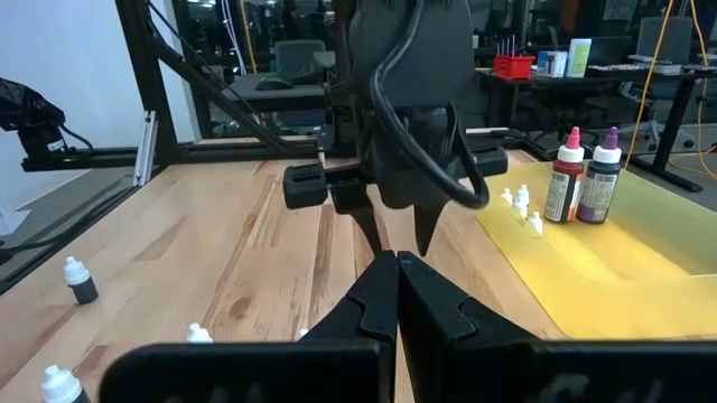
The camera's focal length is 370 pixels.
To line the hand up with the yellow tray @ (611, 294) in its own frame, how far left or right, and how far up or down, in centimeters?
Right 17.4 centimeters / down 10.5 centimeters
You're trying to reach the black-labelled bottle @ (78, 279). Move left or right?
Left
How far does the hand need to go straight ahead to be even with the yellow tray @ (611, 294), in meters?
0.134 meters
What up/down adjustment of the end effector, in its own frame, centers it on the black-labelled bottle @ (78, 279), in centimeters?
Down 12.5 centimeters
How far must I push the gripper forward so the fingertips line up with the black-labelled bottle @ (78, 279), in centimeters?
18.5 centimeters
